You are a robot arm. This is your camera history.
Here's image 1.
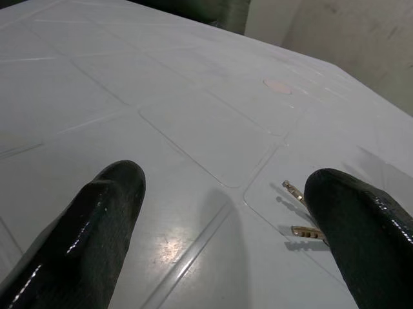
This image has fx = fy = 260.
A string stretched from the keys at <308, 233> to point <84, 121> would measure 17 cm.
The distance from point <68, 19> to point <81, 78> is 21 cm.
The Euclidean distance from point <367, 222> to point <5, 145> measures 17 cm.
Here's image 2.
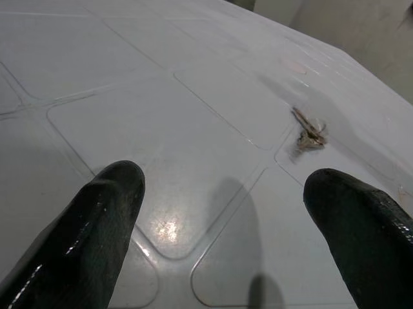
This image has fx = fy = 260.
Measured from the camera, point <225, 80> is 26 cm away.
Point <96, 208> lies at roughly 7 cm from the camera.
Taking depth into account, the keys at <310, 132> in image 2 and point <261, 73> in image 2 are 12 cm apart.
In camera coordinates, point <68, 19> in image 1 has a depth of 38 cm.
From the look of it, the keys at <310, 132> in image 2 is 24 cm from the camera.
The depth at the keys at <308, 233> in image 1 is 16 cm.
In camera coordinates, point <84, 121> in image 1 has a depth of 19 cm.
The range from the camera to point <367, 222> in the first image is 7 cm.
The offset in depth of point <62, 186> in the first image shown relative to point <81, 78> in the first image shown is -11 cm.
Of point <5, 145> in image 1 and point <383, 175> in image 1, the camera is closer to point <5, 145> in image 1.
